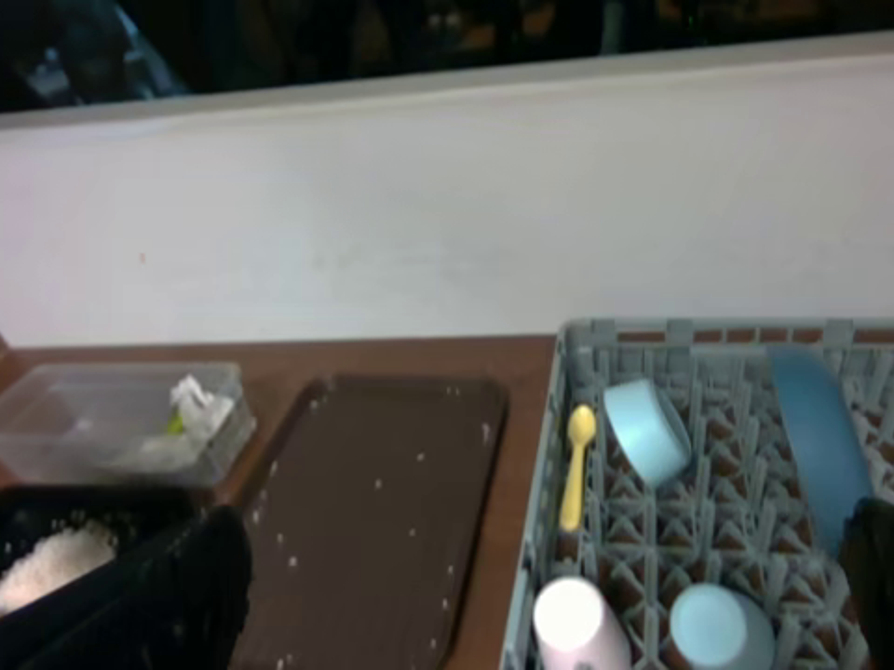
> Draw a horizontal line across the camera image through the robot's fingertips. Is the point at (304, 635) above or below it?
Below.
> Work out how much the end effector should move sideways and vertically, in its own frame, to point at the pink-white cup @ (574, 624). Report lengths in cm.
Right 2.9 cm / down 32.7 cm.
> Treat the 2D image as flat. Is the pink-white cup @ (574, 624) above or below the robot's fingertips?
Below.
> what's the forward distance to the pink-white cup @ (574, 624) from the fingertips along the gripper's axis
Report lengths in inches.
10.1 in.
